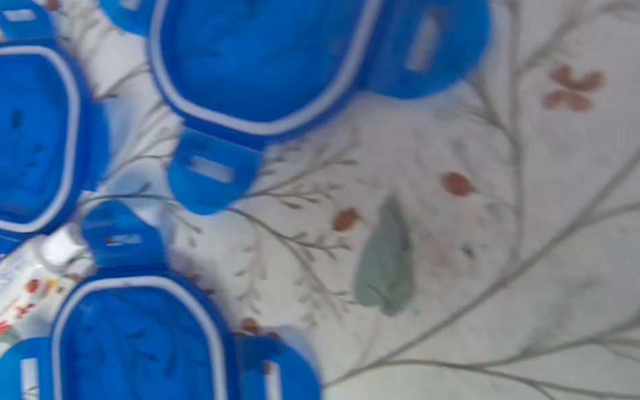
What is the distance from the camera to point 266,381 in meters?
0.153

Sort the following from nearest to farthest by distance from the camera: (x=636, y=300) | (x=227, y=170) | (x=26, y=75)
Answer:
1. (x=636, y=300)
2. (x=227, y=170)
3. (x=26, y=75)

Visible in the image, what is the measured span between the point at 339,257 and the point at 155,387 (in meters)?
0.084

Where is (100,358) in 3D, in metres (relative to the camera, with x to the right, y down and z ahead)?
(-0.089, 0.061, 0.168)

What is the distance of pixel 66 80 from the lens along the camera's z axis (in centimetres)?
17.2

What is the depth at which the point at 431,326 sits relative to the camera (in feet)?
0.482

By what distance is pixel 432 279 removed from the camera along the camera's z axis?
148 millimetres

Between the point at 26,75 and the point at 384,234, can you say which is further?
the point at 26,75

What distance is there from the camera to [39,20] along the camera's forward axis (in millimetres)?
176

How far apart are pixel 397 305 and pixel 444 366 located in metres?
0.020

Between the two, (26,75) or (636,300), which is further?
(26,75)

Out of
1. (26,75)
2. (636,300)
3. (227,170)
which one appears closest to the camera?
(636,300)

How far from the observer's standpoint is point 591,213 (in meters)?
0.142

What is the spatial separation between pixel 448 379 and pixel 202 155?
0.101 meters

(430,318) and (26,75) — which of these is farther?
(26,75)

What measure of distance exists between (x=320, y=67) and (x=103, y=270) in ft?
0.353

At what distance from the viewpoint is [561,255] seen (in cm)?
14.2

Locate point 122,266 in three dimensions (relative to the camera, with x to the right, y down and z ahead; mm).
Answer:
(-77, 24, 166)

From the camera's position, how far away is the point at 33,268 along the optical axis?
0.524 ft

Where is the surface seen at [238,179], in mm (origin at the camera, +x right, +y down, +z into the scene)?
(-29, -7, 158)

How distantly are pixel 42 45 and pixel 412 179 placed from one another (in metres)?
0.157

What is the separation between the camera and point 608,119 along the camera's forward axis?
0.143 metres

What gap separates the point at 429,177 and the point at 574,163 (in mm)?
34
